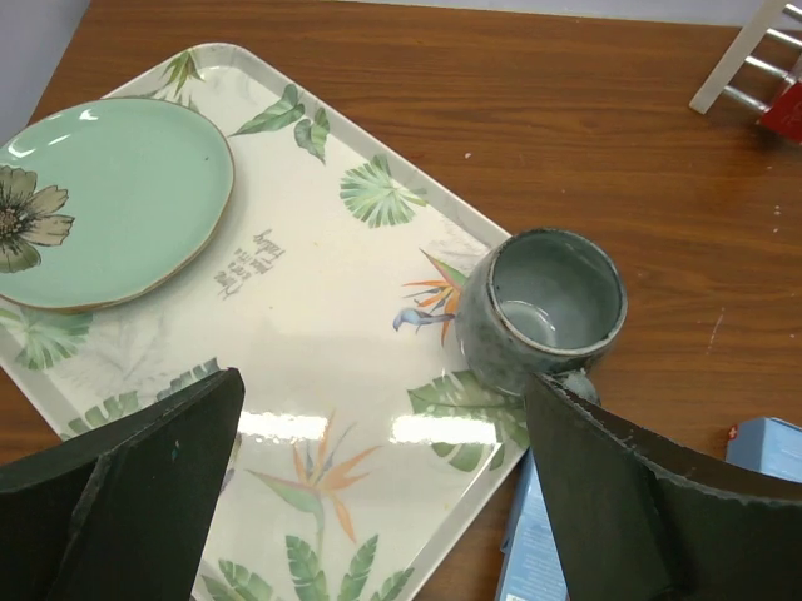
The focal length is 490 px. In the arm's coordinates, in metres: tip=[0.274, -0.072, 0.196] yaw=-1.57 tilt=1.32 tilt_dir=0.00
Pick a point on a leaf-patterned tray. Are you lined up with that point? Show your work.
Leaf-patterned tray: at (374, 447)
Spot straight below the gripper: (387, 474)
Error right in the image ≈ -0.009 m
Error up in the image ≈ 0.016 m
Image right, in the arm's axes = (cos(yaw), sin(yaw)) = (cos(-1.57), sin(-1.57)) = (0.001, -1.000)
Image up, in the arm's axes = (-sin(yaw), cos(yaw)) = (1.000, 0.001)
Move = error right × image right + error up × image up = -0.009 × (0.001, -1.000) + 0.016 × (1.000, 0.001) = (0.016, 0.009) m
Target = tip + move = (0.274, -0.072) + (0.016, 0.009) = (0.290, -0.063) m
Distance to move = √(0.016² + 0.009²) = 0.018 m
Lined up (within 0.02 m)? 0.018 < 0.02, so yes
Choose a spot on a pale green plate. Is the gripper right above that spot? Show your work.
Pale green plate: at (115, 187)
Spot straight below the gripper: (387, 474)
Error right in the image ≈ -0.218 m
Error up in the image ≈ 0.213 m
Image right, in the arm's axes = (cos(yaw), sin(yaw)) = (cos(-1.57), sin(-1.57)) = (0.001, -1.000)
Image up, in the arm's axes = (-sin(yaw), cos(yaw)) = (1.000, 0.001)
Move = error right × image right + error up × image up = -0.218 × (0.001, -1.000) + 0.213 × (1.000, 0.001) = (0.213, 0.218) m
Target = tip + move = (0.274, -0.072) + (0.213, 0.218) = (0.487, 0.146) m
Distance to move = √(0.213² + 0.218²) = 0.305 m
Lined up (within 0.02 m)? 0.305 ≥ 0.02, so no
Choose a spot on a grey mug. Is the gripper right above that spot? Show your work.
Grey mug: at (541, 309)
Spot straight below the gripper: (387, 474)
Error right in the image ≈ 0.108 m
Error up in the image ≈ 0.110 m
Image right, in the arm's axes = (cos(yaw), sin(yaw)) = (cos(-1.57), sin(-1.57)) = (0.001, -1.000)
Image up, in the arm's axes = (-sin(yaw), cos(yaw)) = (1.000, 0.001)
Move = error right × image right + error up × image up = 0.108 × (0.001, -1.000) + 0.110 × (1.000, 0.001) = (0.110, -0.108) m
Target = tip + move = (0.274, -0.072) + (0.110, -0.108) = (0.384, -0.180) m
Distance to move = √(0.110² + (-0.108)²) = 0.154 m
Lined up (within 0.02 m)? 0.154 ≥ 0.02, so no
